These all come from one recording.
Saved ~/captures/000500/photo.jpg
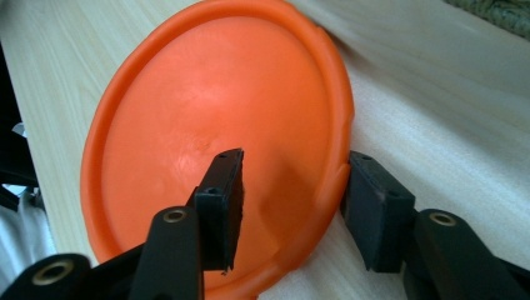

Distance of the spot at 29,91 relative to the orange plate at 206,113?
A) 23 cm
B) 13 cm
A)
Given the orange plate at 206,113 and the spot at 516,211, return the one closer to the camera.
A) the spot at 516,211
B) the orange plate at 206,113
A)
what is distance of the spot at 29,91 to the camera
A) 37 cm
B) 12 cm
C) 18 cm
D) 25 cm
D)
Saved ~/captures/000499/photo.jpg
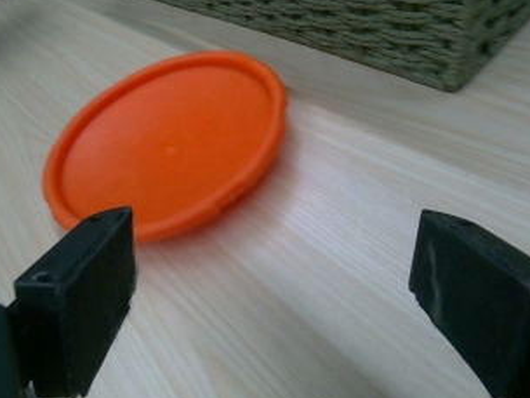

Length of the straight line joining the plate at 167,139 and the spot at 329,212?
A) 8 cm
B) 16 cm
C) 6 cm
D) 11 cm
D)
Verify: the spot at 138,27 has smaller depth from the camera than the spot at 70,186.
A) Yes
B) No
B)
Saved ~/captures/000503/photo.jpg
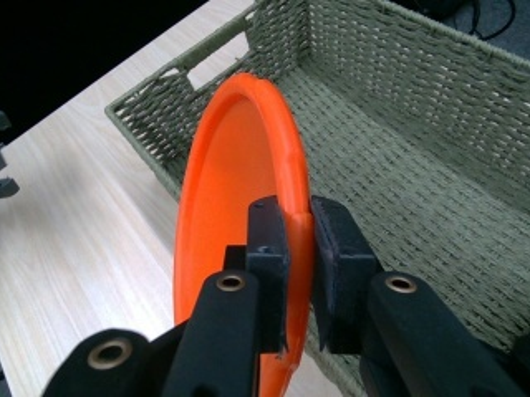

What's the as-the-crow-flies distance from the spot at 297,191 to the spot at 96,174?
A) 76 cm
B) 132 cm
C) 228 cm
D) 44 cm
D)
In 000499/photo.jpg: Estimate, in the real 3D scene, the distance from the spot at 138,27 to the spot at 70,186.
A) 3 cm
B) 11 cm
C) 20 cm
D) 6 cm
C)
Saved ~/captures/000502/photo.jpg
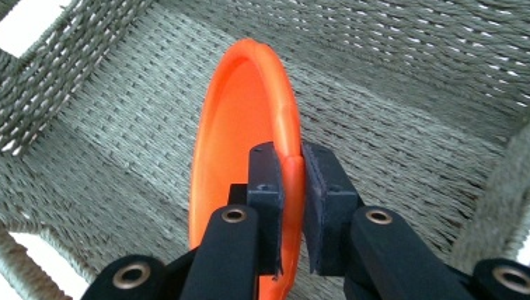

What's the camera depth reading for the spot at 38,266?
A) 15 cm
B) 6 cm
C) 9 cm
A)
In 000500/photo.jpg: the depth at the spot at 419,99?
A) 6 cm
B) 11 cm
B)
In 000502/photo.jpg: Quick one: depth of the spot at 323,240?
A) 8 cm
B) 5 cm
A)
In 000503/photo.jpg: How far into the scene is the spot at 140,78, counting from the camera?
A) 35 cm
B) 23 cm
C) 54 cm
C)
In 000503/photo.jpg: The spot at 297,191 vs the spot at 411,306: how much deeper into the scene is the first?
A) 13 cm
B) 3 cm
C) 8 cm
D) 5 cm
B)
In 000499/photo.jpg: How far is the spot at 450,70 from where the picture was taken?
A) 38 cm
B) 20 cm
B)
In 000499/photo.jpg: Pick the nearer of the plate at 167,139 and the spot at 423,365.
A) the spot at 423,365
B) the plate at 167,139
A)
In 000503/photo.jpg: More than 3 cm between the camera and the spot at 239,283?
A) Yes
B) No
A)
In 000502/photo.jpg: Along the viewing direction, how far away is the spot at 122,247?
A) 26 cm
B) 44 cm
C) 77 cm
A)
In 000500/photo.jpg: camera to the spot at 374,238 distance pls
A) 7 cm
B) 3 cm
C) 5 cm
A)
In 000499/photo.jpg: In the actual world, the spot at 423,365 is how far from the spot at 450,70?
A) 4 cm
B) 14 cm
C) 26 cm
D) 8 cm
B)
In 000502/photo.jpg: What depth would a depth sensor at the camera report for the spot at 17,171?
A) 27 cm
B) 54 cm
A)
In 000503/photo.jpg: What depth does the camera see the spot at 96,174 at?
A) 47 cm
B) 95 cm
A)
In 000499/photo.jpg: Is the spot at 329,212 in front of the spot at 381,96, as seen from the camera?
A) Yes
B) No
A)
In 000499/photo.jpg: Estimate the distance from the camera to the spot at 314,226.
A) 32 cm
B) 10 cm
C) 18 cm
C)
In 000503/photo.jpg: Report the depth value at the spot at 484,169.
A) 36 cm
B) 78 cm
A)
